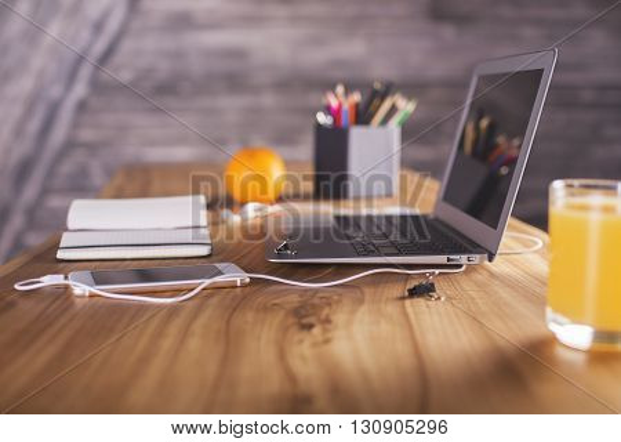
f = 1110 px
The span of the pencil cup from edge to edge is 8 centimeters.
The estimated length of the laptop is 32 centimeters.
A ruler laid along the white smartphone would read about 14 centimeters.
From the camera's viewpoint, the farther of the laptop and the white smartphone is the laptop.
